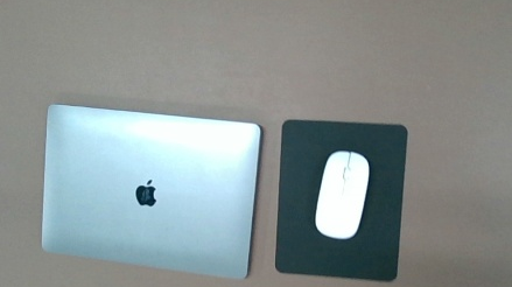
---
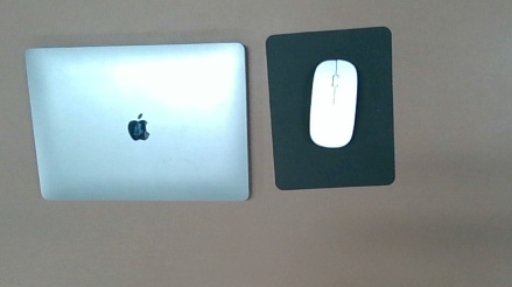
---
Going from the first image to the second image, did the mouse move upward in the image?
yes
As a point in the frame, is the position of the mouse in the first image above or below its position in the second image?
below
